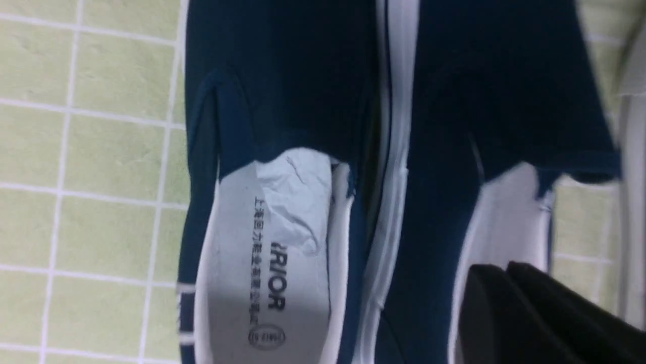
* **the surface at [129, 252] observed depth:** 9.1 in
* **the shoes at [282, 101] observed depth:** 6.3 in
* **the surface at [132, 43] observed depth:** 8.9 in
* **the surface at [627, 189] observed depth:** 9.7 in
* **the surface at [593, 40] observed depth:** 9.9 in
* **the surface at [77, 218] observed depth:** 8.9 in
